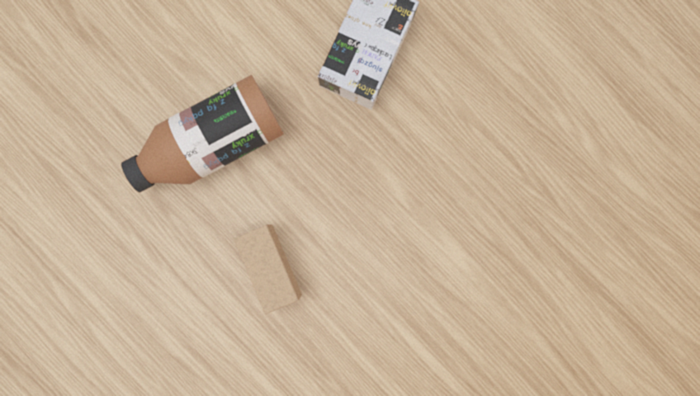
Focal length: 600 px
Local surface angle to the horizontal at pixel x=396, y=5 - 0°
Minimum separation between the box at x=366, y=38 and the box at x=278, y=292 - 5.2 inches
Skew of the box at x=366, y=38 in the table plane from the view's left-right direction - 65°
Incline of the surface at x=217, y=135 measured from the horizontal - 20°
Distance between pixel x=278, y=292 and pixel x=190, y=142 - 5.6 inches
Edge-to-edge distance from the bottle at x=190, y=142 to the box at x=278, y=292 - 2.3 inches
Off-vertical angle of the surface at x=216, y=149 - 50°
